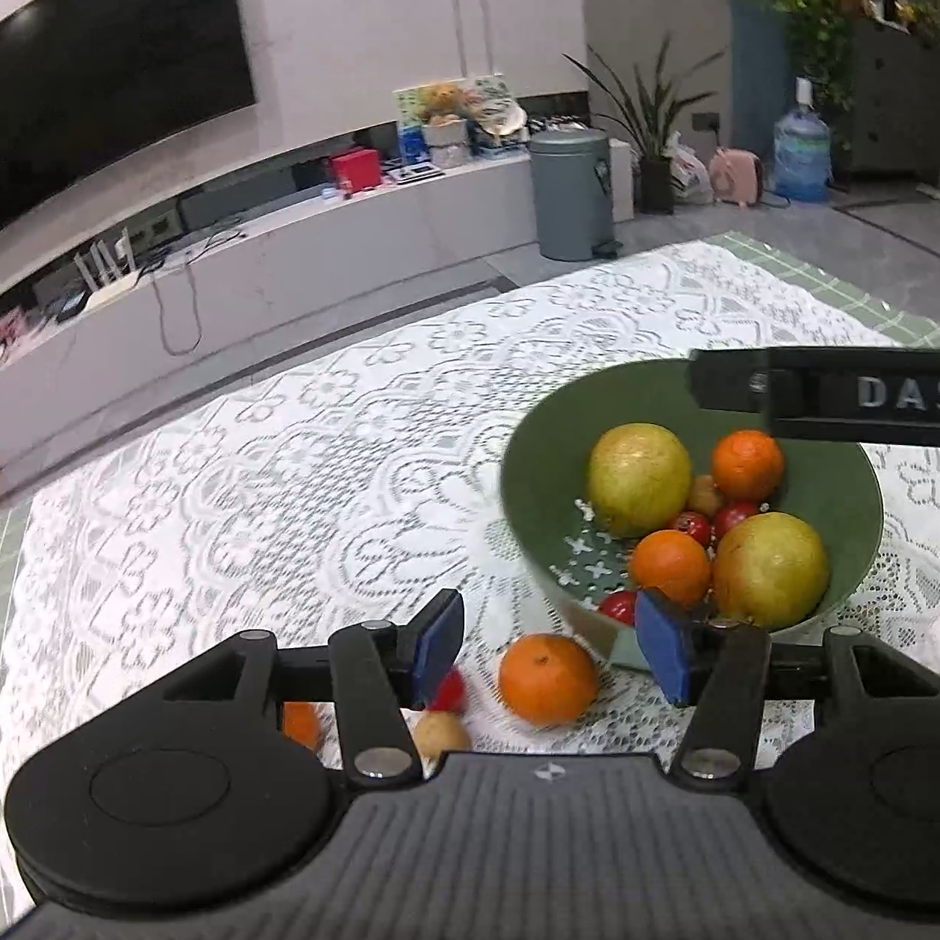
If the tan fruit near (x=440, y=735) were slid to the green bowl near (x=539, y=448), which way would it move in the image, down or up? Answer: up
Quick check: is the loose orange near (x=546, y=679) too wide for fingers that open to 8.9 centimeters? Answer: nope
As the frame is displayed, does the loose orange near (x=546, y=679) sit down or up from the green bowl near (x=539, y=448)? Answer: down
